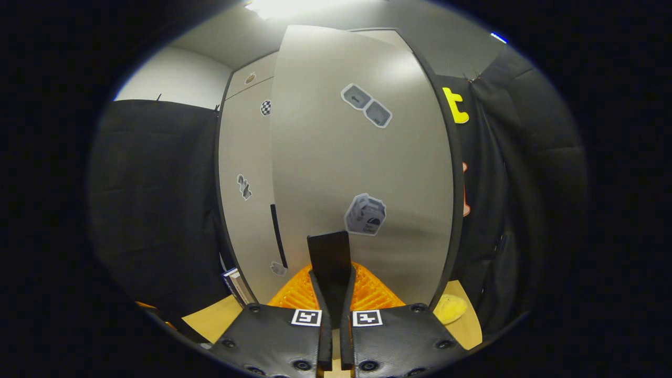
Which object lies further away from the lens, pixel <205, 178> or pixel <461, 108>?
pixel <205, 178>
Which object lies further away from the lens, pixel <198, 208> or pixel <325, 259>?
pixel <198, 208>
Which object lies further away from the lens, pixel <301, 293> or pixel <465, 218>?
pixel <465, 218>
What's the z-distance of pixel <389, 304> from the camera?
7.1 centimetres
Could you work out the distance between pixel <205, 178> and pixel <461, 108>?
169.5 centimetres
